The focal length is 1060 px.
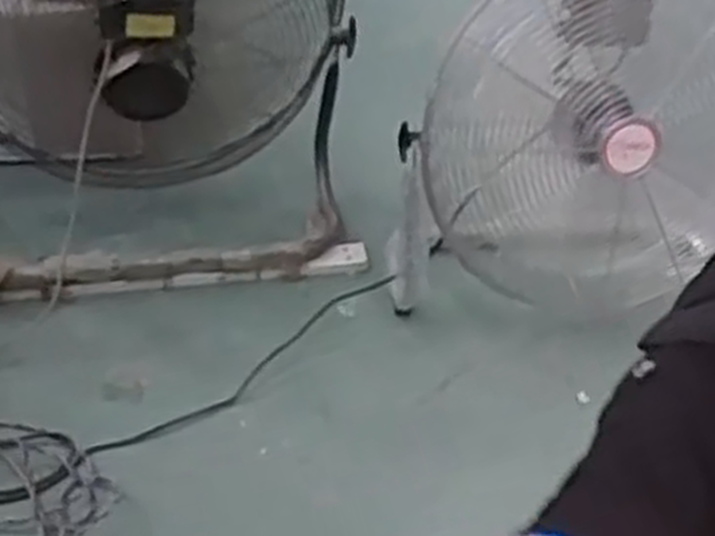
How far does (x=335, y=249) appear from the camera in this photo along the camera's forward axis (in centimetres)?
170.5

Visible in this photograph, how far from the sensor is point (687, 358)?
341mm

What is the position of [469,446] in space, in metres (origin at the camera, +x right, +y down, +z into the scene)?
(0.145, 0.232, 1.367)

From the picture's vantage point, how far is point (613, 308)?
1.546 m

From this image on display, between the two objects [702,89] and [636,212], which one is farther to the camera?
[636,212]

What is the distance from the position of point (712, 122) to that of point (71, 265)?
901mm

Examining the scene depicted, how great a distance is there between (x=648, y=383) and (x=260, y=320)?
1.232 metres

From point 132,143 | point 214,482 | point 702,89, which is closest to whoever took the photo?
point 214,482

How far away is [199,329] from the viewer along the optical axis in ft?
5.029

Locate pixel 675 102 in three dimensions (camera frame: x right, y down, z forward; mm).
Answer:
(404, -207, 1413)

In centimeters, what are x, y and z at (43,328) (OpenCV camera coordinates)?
(-45.0, 8.6, 150.1)

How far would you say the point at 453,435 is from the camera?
1383 mm

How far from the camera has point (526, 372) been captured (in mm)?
1458

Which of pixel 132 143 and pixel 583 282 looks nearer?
pixel 583 282

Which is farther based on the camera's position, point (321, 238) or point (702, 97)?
point (321, 238)

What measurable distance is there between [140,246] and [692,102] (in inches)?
32.55

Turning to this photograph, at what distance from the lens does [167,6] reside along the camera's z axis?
1.337 meters

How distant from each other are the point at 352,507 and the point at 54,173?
0.735 metres

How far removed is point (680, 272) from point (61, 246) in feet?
3.019

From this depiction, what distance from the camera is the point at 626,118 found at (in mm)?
1423

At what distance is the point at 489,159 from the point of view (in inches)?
58.47

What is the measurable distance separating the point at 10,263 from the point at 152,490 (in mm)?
447

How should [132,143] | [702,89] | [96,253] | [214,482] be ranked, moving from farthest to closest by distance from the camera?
[132,143]
[96,253]
[702,89]
[214,482]
